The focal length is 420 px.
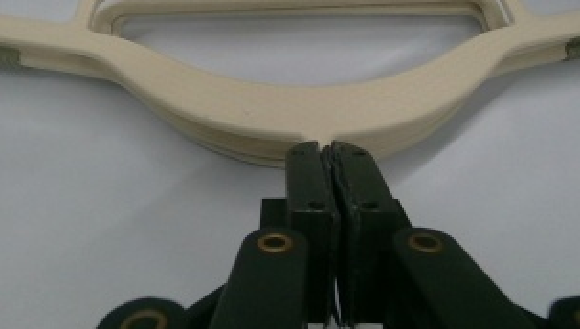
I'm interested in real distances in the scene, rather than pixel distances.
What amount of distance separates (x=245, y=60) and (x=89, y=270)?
9.0 centimetres

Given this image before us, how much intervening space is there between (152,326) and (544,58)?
16.4cm

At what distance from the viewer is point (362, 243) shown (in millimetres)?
75

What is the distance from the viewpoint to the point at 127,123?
14.3cm

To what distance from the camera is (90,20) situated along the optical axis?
15.1 centimetres

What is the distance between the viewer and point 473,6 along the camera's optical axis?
0.166m

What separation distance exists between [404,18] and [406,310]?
133mm

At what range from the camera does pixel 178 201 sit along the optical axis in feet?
0.433

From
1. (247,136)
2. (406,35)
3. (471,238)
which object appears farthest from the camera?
(406,35)

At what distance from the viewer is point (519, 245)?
130 mm

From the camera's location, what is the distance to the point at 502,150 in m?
0.144

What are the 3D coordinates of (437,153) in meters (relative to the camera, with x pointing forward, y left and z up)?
(0.143, -0.050, 0.004)

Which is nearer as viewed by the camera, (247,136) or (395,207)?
(395,207)

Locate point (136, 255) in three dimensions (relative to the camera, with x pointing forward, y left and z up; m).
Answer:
(0.125, 0.046, -0.027)

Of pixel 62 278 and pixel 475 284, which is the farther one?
pixel 62 278

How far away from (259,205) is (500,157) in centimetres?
8.4

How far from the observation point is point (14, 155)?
0.137 metres

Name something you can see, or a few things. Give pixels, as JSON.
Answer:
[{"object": "hangers", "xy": [297, 104]}]
